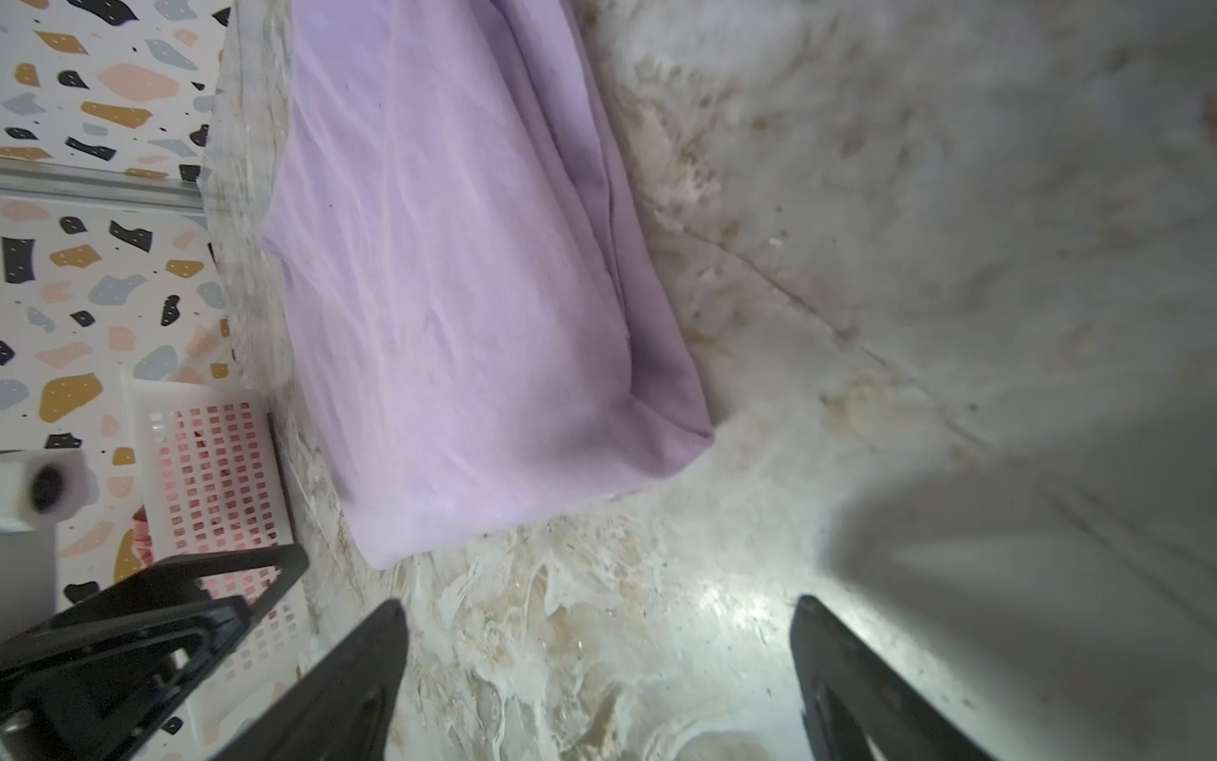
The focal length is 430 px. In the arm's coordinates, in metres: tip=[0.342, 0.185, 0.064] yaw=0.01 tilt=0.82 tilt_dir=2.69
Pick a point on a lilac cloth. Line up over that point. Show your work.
Lilac cloth: pixel (496, 366)
Going straight down, the gripper lands at: (697, 542)
Error right in the picture ≈ -0.045 m
Error up in the picture ≈ 0.048 m
Picture right, in the arm's axes = (cos(yaw), sin(yaw)) = (cos(0.01), sin(0.01)) = (1.000, 0.010)
Picture up, in the arm's axes = (-sin(yaw), cos(yaw)) = (-0.010, 1.000)
Move = error right * picture right + error up * picture up = -0.045 * (1.000, 0.010) + 0.048 * (-0.010, 1.000) = (-0.045, 0.048) m
Target = tip + move = (0.342, 0.185) + (-0.045, 0.048) = (0.297, 0.233) m
Length of the move = sqrt((-0.045)^2 + 0.048^2) = 0.066 m
Lined up to begin with (within 0.02 m)? 0.066 >= 0.02, so no
